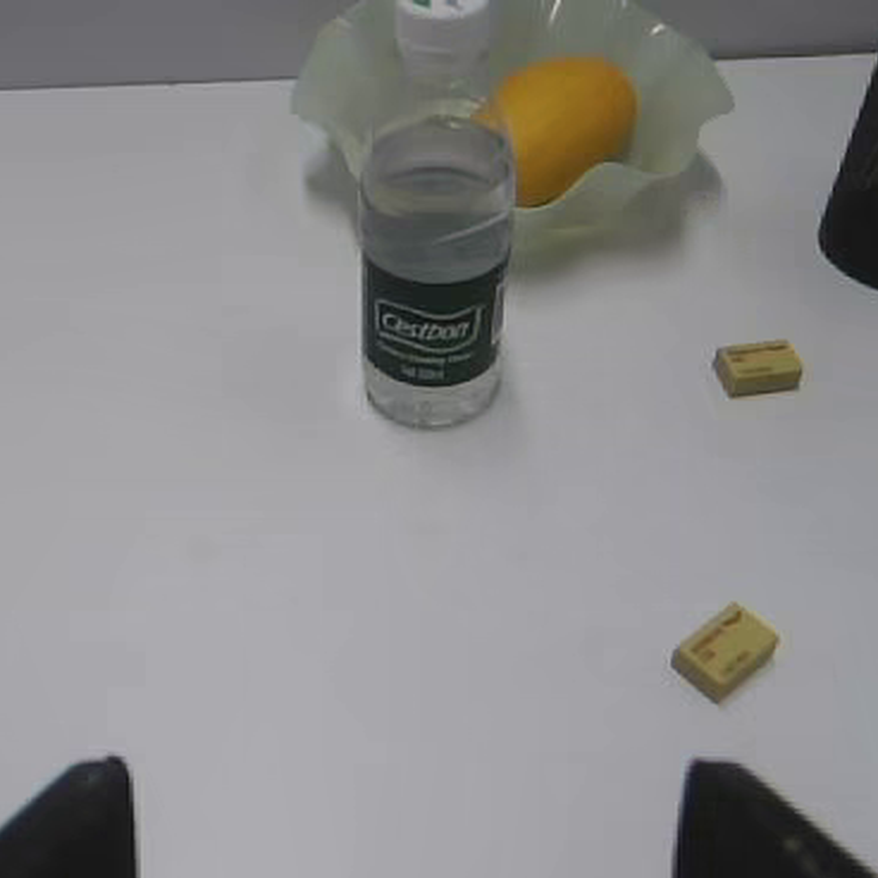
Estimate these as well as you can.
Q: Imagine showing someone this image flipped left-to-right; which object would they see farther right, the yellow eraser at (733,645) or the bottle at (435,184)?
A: The bottle.
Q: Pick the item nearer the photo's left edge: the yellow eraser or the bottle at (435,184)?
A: The bottle.
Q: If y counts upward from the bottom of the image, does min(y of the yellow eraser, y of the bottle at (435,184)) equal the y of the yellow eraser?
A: Yes.
